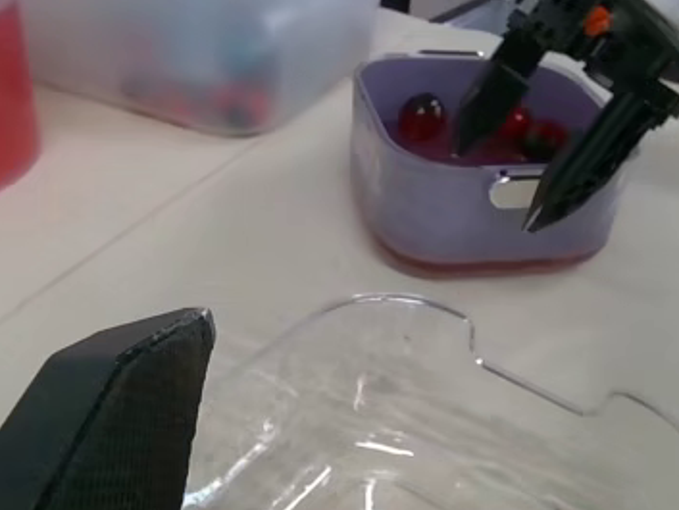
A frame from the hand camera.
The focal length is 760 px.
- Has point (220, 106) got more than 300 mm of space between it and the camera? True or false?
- true
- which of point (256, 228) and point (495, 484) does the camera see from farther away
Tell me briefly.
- Point (256, 228), I'd say.
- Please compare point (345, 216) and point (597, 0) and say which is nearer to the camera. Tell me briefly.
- Going with point (597, 0).
